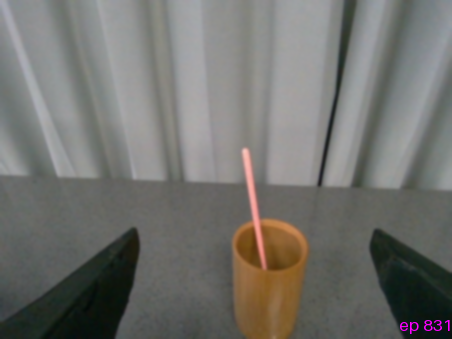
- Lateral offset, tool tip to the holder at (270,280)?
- 35 millimeters to the right or so.
